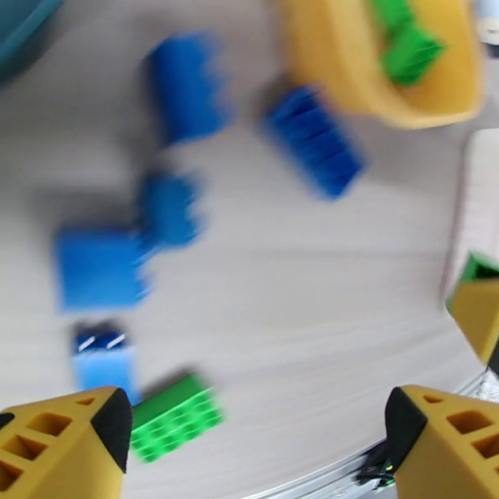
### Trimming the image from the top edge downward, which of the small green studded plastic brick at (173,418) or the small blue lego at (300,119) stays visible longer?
The small green studded plastic brick

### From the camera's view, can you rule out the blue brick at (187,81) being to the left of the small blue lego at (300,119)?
No

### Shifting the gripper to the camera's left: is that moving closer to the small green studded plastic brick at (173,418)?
Yes

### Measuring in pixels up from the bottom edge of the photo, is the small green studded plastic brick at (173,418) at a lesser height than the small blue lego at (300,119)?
Yes

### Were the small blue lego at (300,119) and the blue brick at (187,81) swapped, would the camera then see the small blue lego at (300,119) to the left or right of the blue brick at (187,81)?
Left

